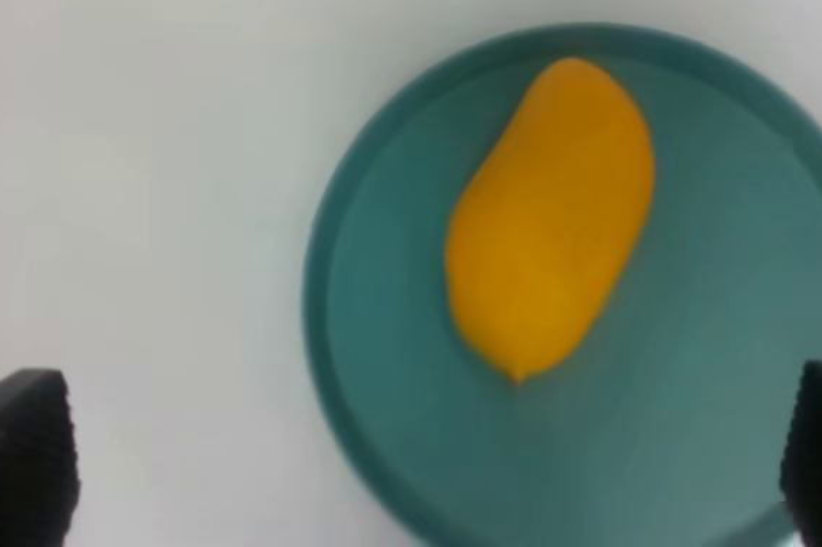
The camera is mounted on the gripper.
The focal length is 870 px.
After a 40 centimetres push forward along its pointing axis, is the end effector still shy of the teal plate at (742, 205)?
no
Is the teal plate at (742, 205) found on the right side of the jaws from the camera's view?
yes
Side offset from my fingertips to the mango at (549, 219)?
4.3 centimetres to the right
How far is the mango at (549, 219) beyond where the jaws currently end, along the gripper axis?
roughly 16.7 centimetres
